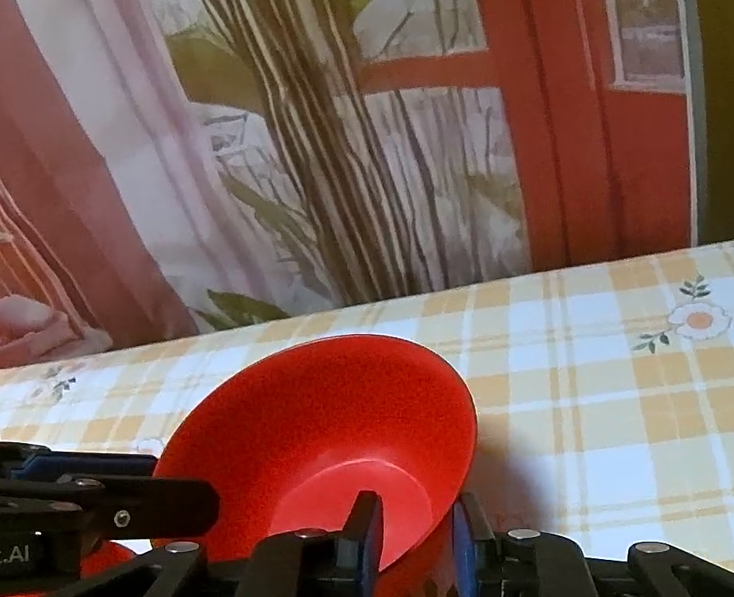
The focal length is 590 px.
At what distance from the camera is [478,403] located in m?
0.263

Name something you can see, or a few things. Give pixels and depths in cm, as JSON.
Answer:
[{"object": "printed backdrop", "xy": [285, 93], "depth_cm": 34.7}]

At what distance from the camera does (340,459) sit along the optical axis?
0.710 feet

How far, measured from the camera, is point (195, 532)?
17.8 cm

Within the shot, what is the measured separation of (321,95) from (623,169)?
0.186m

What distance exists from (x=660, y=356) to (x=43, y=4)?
436 millimetres

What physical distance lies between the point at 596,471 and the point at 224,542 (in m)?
0.144

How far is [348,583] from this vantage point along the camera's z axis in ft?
0.293

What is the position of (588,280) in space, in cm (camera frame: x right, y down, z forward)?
(12.3, -1.2, 31.3)

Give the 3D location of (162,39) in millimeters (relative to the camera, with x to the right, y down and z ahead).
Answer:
(-132, -168, 338)

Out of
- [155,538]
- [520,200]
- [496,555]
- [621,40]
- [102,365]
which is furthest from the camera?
[102,365]

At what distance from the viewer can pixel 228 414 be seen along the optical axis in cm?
20.4

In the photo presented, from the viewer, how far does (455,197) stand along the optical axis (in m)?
0.361

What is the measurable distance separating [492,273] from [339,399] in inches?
8.24

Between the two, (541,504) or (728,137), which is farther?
(728,137)

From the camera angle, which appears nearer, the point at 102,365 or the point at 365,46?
the point at 365,46

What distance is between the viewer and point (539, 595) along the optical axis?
71mm

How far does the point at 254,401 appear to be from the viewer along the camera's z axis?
206 millimetres
